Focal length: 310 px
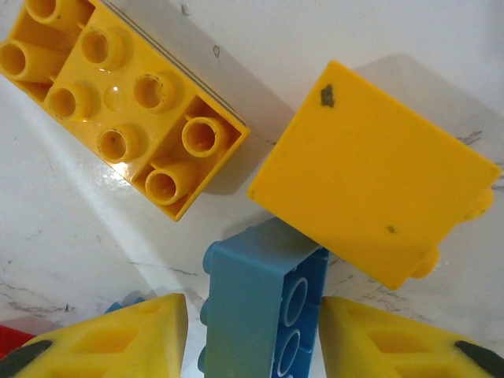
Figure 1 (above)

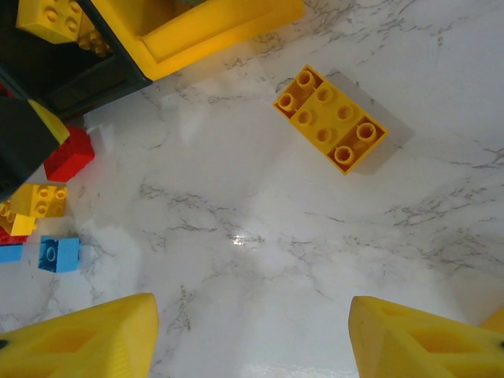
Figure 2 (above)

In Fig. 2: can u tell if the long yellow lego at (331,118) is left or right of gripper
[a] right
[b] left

a

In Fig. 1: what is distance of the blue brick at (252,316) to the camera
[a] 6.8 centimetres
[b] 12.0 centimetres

a

